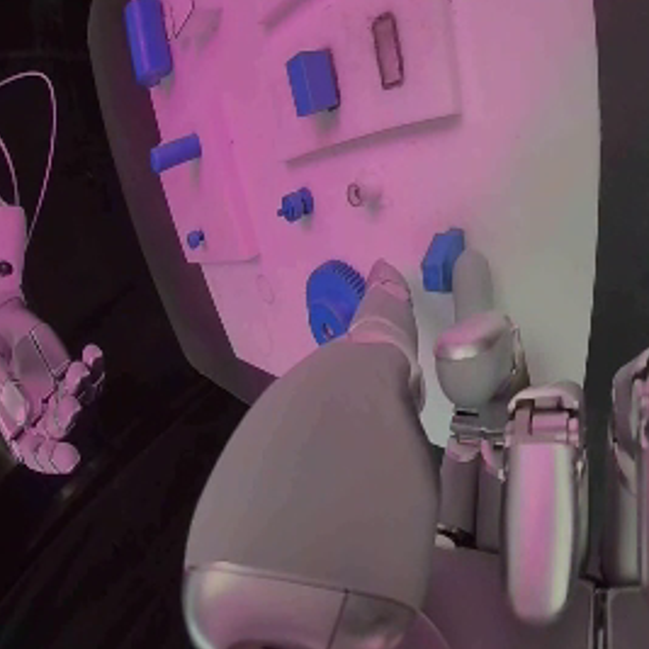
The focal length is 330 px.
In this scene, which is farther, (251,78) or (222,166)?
(222,166)

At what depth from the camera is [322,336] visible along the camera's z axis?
21.7cm

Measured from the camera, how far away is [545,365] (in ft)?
0.428

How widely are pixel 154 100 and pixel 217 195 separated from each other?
0.158 m

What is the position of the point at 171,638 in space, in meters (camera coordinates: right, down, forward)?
(-0.475, 0.665, 0.733)

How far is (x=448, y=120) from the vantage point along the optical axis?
119 mm

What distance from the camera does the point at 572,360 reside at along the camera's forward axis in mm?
119

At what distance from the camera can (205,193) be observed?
27.1 cm

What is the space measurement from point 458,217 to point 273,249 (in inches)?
5.97

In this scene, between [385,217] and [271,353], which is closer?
[385,217]

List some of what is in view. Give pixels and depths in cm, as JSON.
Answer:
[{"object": "blue gear", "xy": [334, 295], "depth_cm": 20.0}]

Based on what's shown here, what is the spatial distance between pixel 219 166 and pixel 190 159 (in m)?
0.027

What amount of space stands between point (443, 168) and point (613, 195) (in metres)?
0.070

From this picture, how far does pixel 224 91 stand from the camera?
8.62 inches

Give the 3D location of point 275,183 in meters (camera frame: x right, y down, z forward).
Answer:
(-0.034, -0.074, 0.217)

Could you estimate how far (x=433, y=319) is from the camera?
0.551 ft

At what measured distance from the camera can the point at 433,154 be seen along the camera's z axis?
13.1 cm
